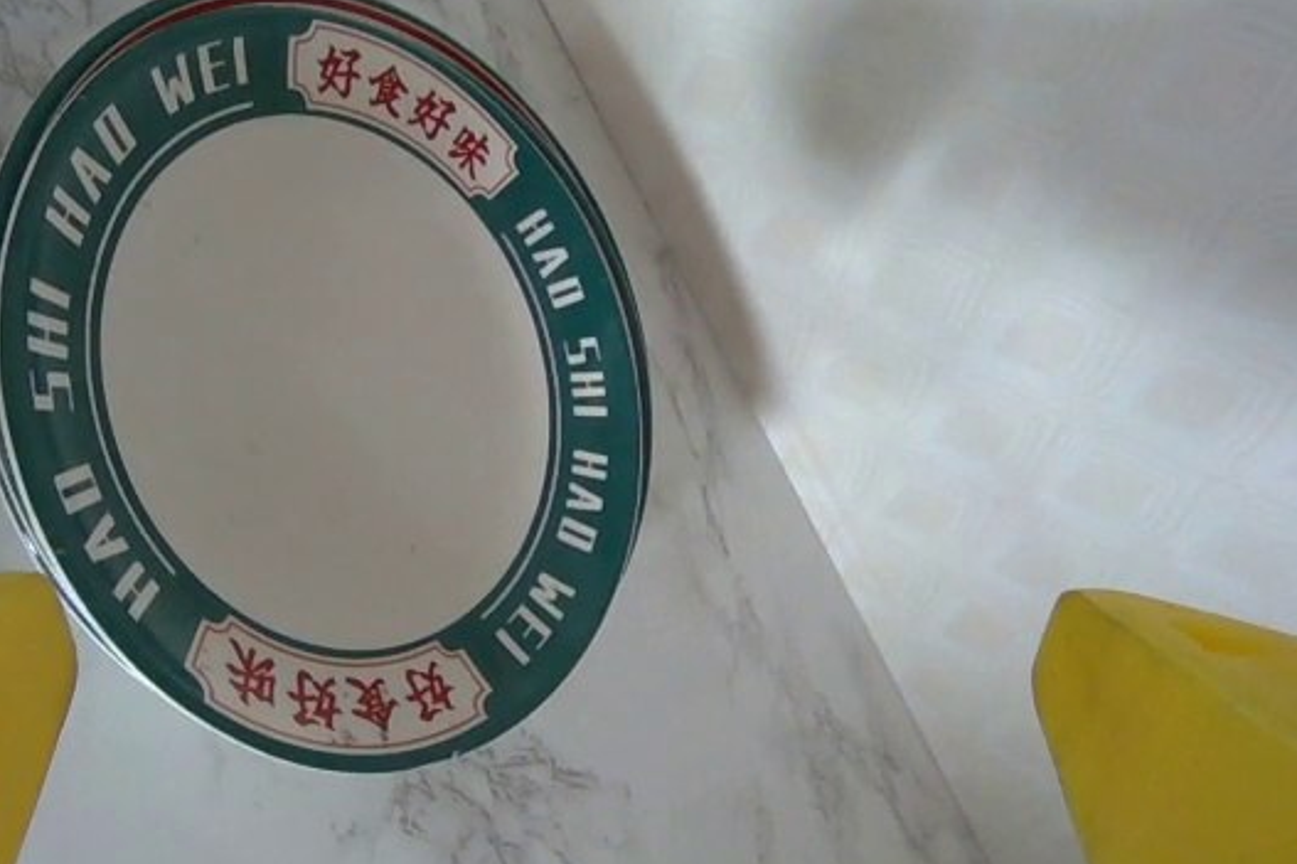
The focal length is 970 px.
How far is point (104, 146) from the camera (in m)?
0.20
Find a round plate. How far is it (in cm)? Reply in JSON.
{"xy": [306, 338], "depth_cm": 23.7}
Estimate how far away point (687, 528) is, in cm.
36.5
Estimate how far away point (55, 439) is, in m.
0.18
